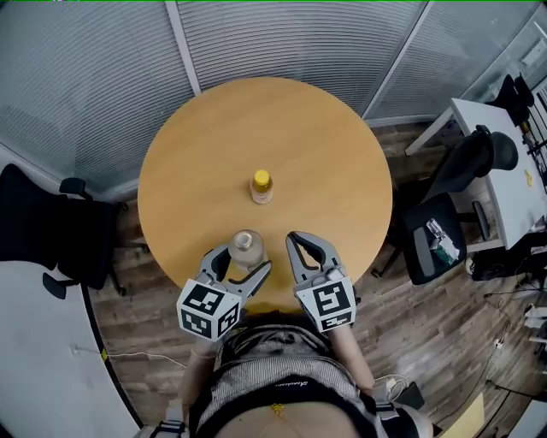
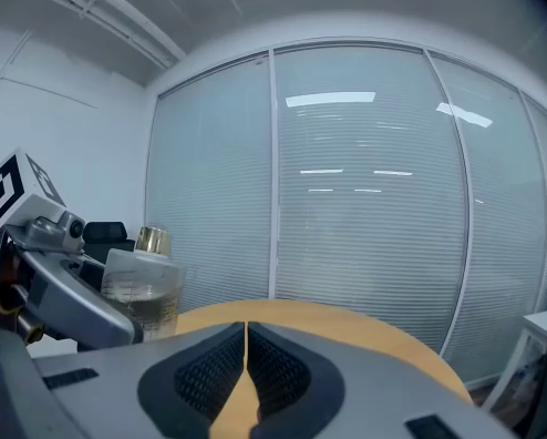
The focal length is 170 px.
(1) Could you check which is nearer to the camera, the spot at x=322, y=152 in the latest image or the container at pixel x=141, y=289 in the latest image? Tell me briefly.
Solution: Closer: the container at pixel x=141, y=289 in the latest image
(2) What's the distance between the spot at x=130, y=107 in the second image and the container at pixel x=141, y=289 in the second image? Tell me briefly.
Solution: Around 199.4 centimetres, point to point.
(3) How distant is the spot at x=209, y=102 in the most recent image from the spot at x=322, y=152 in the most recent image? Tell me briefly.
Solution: 87.5 centimetres or so.
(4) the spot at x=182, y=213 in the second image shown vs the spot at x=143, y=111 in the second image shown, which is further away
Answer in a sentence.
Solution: It would be the spot at x=143, y=111 in the second image shown.
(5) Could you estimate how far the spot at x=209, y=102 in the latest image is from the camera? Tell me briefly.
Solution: Depth: 105.0 centimetres.
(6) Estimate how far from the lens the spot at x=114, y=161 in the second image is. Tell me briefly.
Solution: Looks like 102.4 centimetres.
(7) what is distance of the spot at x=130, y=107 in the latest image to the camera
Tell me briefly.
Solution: Roughly 112.9 centimetres from the viewpoint.
